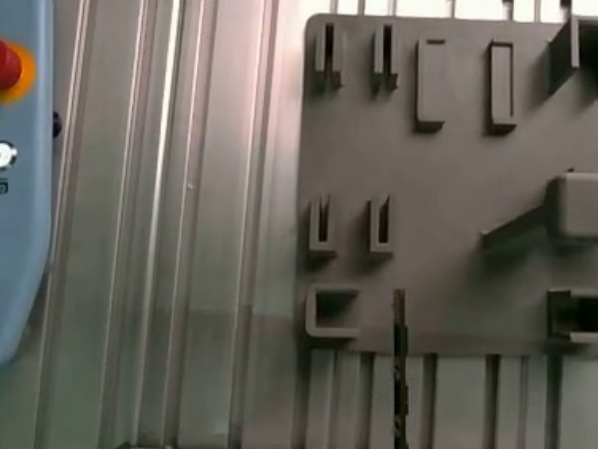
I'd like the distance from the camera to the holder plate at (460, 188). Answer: 39 centimeters
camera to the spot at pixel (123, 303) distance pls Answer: 41 centimeters
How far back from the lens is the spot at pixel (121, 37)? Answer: 43 centimeters
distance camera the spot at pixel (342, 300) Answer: 37 centimeters
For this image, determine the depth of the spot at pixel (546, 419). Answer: 38 centimeters
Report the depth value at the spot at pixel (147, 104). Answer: 42 centimeters
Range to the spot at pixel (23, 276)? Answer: 37 centimeters
